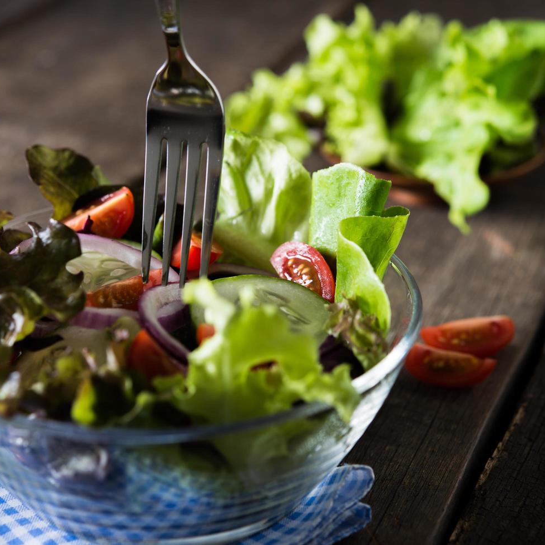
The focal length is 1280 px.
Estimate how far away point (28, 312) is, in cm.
40.8
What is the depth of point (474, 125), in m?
0.67
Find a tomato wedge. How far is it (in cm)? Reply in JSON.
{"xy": [471, 335], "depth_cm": 53.8}
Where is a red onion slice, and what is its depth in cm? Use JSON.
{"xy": [120, 252], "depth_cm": 47.0}
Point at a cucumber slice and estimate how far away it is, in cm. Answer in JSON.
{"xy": [276, 295], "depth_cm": 43.9}
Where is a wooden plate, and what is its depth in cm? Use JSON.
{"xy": [425, 188], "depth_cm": 67.6}
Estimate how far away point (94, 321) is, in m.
0.42
